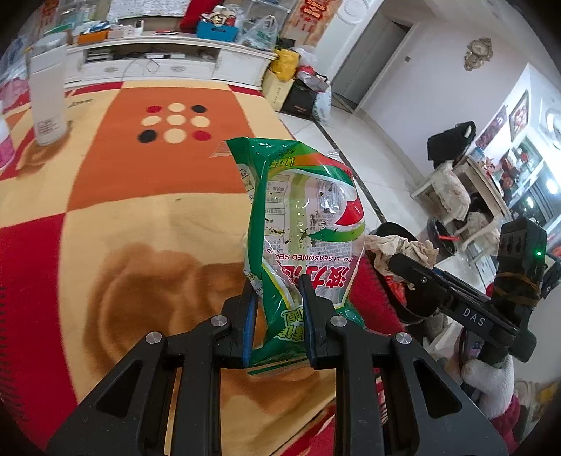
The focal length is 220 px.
Prompt: Depth estimate for point x=378, y=249, please. Reply in plain English.
Response: It's 18.7 cm away.

Prompt: Depth estimate for point x=184, y=54, please. Reply in plain English.
Response: It's 113.0 cm away.

Prompt: Depth estimate for point x=419, y=272, please. Reply in plain English.
Response: It's 15.1 cm away.

Prompt: Depth estimate for point x=229, y=381, please. Reply in plain English.
Response: It's 13.1 cm away.

